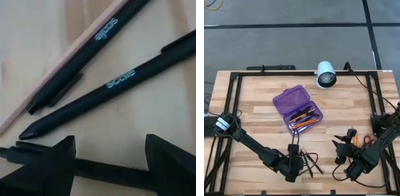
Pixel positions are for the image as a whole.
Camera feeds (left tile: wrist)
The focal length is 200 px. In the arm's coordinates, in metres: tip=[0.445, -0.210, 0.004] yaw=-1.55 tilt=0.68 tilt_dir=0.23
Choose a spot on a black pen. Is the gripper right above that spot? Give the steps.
Black pen: at (105, 171)
Going straight down, the gripper lands at: (113, 145)
Offset right in the image ≈ -0.004 m
Offset up in the image ≈ -0.015 m
Image right, in the arm's axes = (cos(yaw), sin(yaw)) = (cos(-1.55), sin(-1.55)) = (0.021, -1.000)
Image up, in the arm's axes = (-sin(yaw), cos(yaw)) = (1.000, 0.021)
Move = offset right × image right + offset up × image up = -0.004 × (0.021, -1.000) + (-0.015) × (1.000, 0.021) = (-0.015, 0.004) m
Target = tip + move = (0.445, -0.210) + (-0.015, 0.004) = (0.430, -0.206) m
Distance to move = √((-0.015)² + 0.004²) = 0.016 m
Lined up (within 0.02 m)? 0.016 < 0.02, so yes
